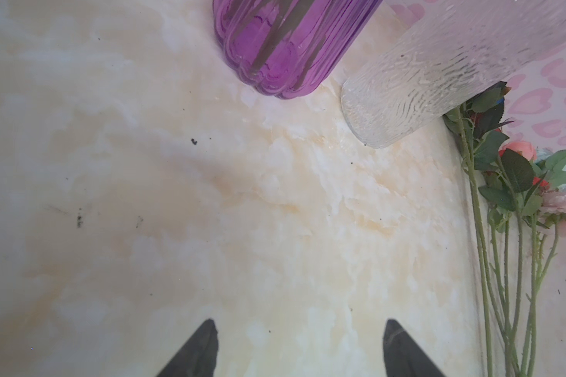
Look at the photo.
Checking alignment with the vase seen at <532, 0>: does the arm go left or right?
(A) left
(B) right
B

Along the gripper frame's vertical axis, how far is the vase seen at <532, 0> from where the gripper points?
(A) 11.2 cm up
(B) 11.2 cm down
A

Tell me which way, left or right, the TCP should go for the thin green flower stem seen at <488, 346>.
(A) left
(B) right
B

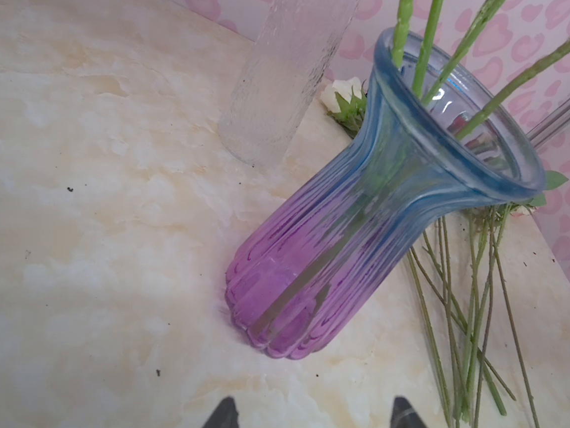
Checking alignment with the vase seen at <329, 245>: does the arm go left or right?
(A) right
(B) left
A

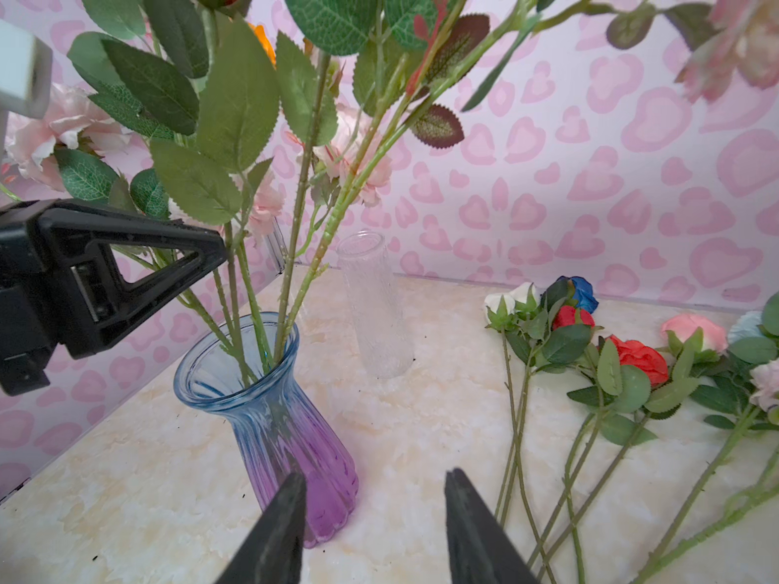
Checking alignment with the vase seen at <287, 440>: does the arm go left or right?
(A) left
(B) right
A

